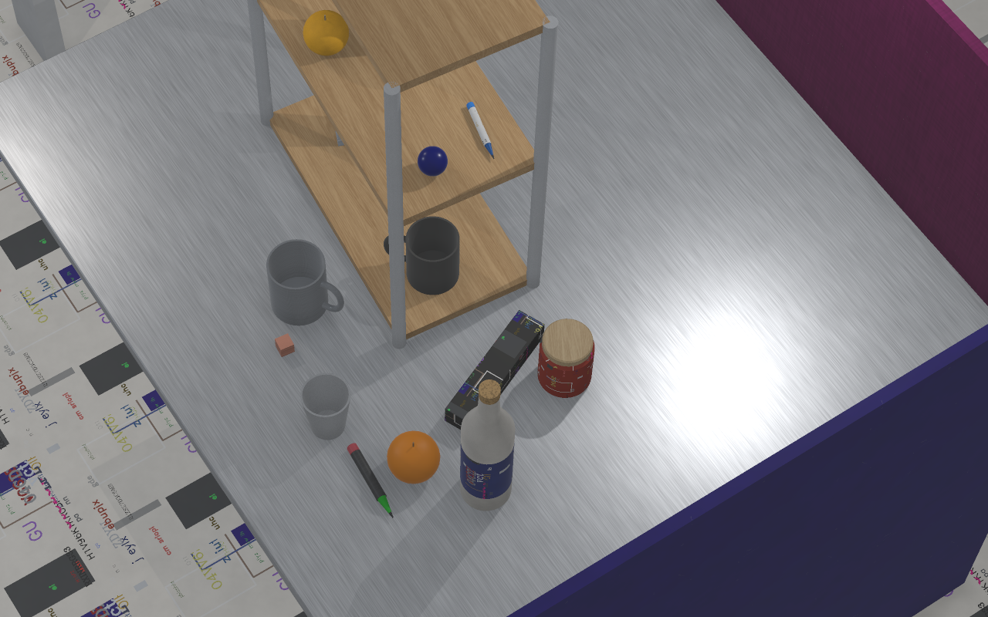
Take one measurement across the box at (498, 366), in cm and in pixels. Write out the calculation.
Actual size ≈ 21.1 cm
Opposite edges: (454, 426), (534, 319)
Size in the image = √((534 - 454)² + (426 - 319)²) = 134 px
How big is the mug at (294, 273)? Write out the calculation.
Actual size ≈ 13.0 cm
Opposite edges: (281, 243), (315, 321)
Size in the image = √((315 - 281)² + (321 - 243)²) = 85 px
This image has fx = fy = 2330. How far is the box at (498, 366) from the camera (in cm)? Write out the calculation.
Depth = focal length · actual size / size in the image = 2330 · 21.1 / 134 = 366.9 cm
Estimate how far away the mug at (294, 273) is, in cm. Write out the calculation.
Depth = focal length · actual size / size in the image = 2330 · 13.0 / 85 = 356.4 cm
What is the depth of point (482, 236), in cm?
362.4
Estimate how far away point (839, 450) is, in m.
3.180
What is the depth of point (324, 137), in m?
3.713
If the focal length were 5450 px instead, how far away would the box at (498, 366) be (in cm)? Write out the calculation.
Depth = focal length · actual size / size in the image = 5450 · 21.1 / 134 = 858.2 cm
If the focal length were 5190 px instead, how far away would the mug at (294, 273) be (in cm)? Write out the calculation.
Depth = focal length · actual size / size in the image = 5190 · 13.0 / 85 = 793.8 cm
